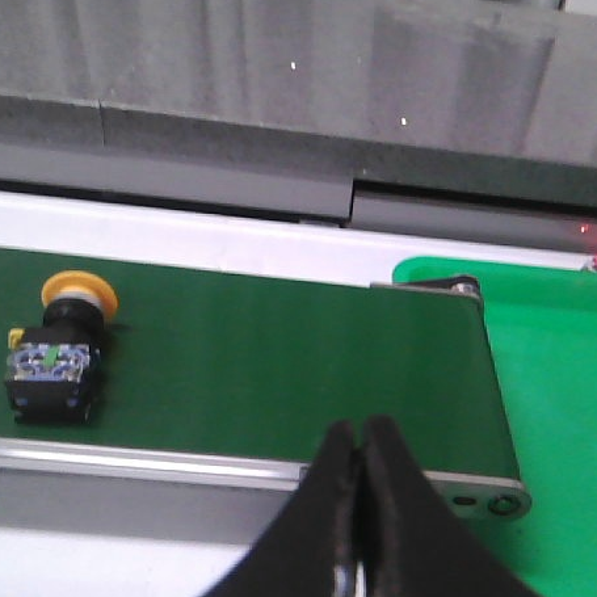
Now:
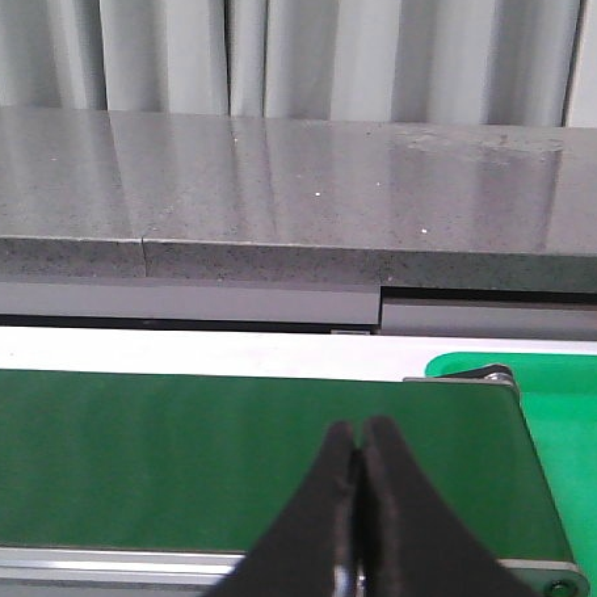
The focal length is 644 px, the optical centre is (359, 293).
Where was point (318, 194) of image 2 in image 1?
[293, 66]
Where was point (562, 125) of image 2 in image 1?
[559, 8]
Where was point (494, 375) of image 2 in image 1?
[460, 286]
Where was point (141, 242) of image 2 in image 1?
[98, 106]
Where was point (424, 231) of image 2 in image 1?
[403, 120]
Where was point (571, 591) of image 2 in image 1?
[514, 505]
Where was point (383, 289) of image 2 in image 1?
[356, 182]
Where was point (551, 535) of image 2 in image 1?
[501, 452]
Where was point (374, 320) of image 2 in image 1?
[345, 213]
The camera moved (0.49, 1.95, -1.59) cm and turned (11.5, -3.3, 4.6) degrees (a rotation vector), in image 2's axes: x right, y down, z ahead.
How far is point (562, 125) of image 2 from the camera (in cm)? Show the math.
Same point in image 1: (559, 8)
Lens distortion: small
With the camera's turn undone = (559, 8) rotated by (-11.5, 3.3, -4.6) degrees = (568, 133)
Parallax in y = 133 - 125 = 8 px, too small to triangulate
Depth by eye ≈ 117.5 cm
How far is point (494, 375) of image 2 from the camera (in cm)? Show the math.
Same point in image 1: (460, 286)
Lens distortion: small
With the camera's turn undone = (460, 286) rotated by (-11.5, 3.3, -4.6) degrees = (505, 407)
Parallax in y = 407 - 375 = 32 px
Pixels from centre = 407 - 293 = 114 px
Depth = (focal length * move down - pixels from centre * move ahead) / parallax = (644 * 1.95 - 114 * (-1.59)) / 32 = (1255.8 - (-181.26)) / 32 = 1437.06 / 32 = 44.9 cm
